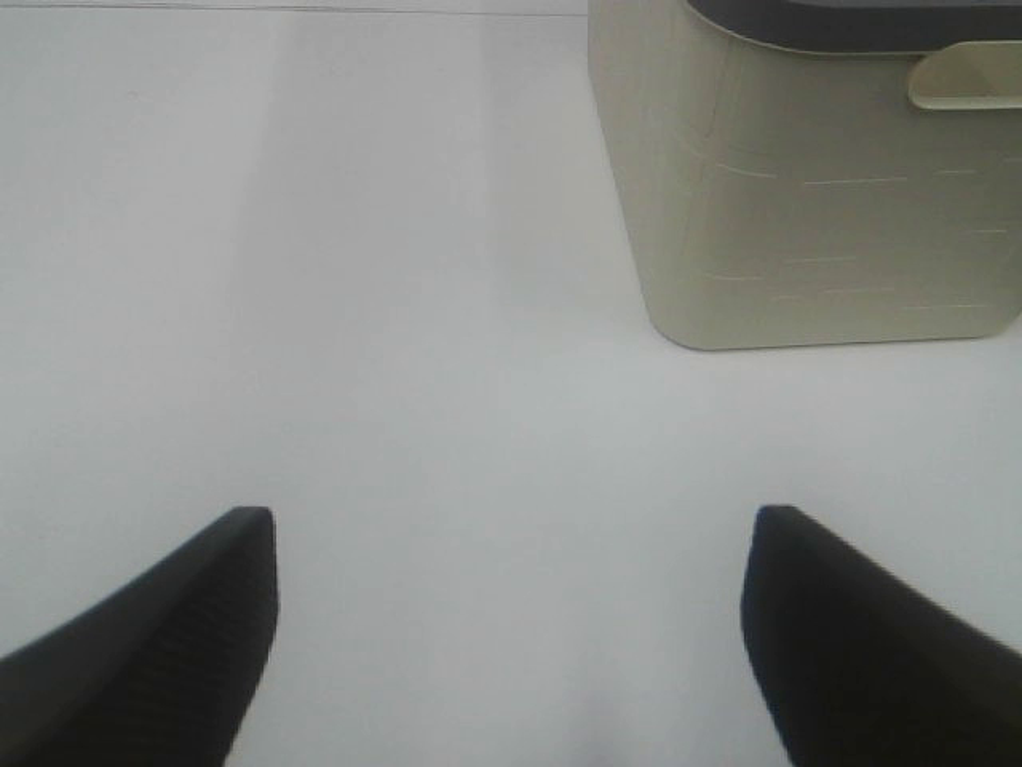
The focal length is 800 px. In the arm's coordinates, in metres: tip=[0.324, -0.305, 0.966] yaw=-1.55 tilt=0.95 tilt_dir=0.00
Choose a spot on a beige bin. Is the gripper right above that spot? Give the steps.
Beige bin: pixel (799, 192)
Where the gripper would land: below the picture
Error right in the picture ≈ 0.139 m
Error up in the picture ≈ 0.221 m
Picture right, in the arm's axes = (cos(yaw), sin(yaw)) = (cos(-1.55), sin(-1.55)) = (0.021, -1.000)
Picture up, in the arm's axes = (-sin(yaw), cos(yaw)) = (1.000, 0.021)
Move = error right × picture right + error up × picture up = 0.139 × (0.021, -1.000) + 0.221 × (1.000, 0.021) = (0.224, -0.134) m
Target = tip + move = (0.324, -0.305) + (0.224, -0.134) = (0.548, -0.439) m
Length of the move = √(0.224² + (-0.134)²) = 0.261 m
Lined up (within 0.02 m)? 0.261 ≥ 0.02, so no
